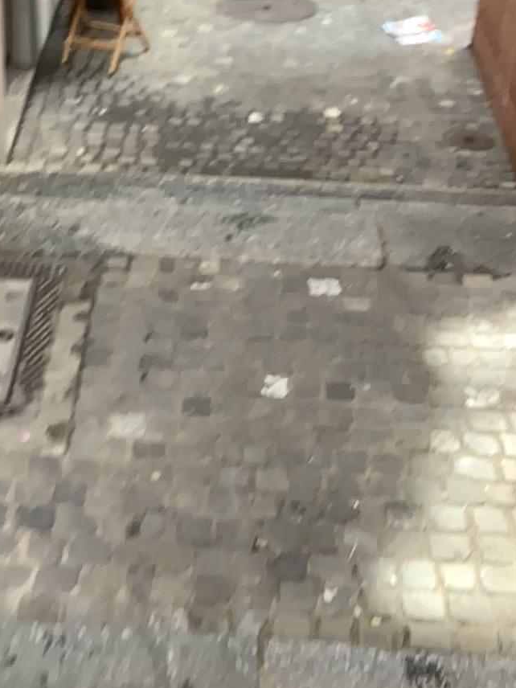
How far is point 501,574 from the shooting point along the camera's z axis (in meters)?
3.24

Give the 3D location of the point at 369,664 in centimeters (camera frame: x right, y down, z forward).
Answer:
(23, 66, 279)

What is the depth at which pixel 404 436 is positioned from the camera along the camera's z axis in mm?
3688

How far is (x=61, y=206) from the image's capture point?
4.68m

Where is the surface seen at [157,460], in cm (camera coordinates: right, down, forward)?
(-27, 31, 353)

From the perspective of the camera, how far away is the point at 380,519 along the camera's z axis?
3389 mm

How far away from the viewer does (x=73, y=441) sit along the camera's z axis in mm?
3570

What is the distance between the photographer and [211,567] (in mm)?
3197

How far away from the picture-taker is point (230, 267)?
440cm

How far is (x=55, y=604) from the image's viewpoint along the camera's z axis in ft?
9.90

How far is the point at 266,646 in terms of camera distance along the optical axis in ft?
9.42
